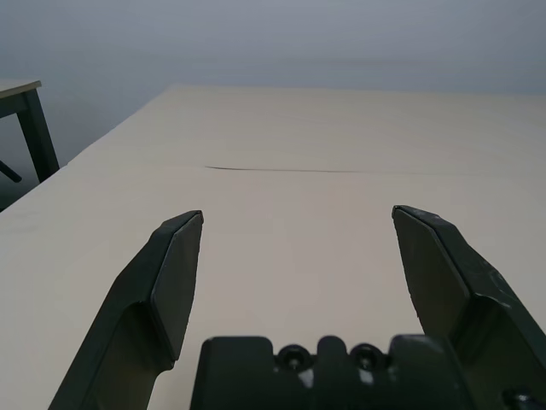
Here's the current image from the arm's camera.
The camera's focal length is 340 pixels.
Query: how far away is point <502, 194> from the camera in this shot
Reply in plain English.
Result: The estimated depth of point <502, 194> from the camera is 390 mm.
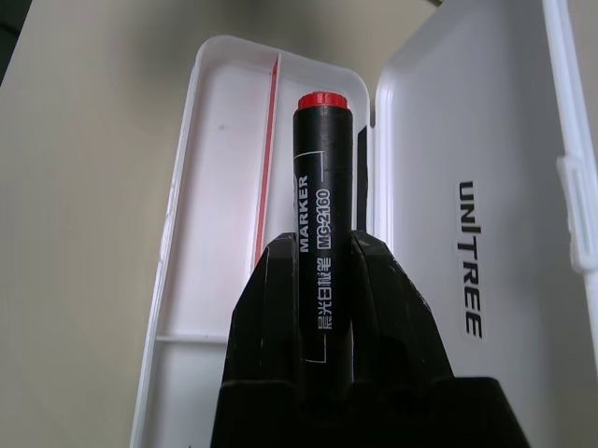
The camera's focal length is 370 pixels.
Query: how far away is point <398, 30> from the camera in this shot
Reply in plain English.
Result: The estimated depth of point <398, 30> from the camera is 219 mm.
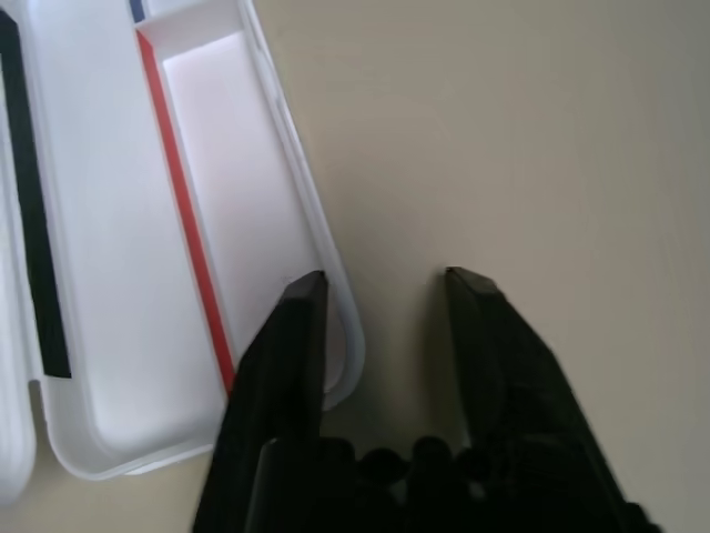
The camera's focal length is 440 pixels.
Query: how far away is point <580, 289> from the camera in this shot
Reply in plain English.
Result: The estimated depth of point <580, 289> from the camera is 122 mm.
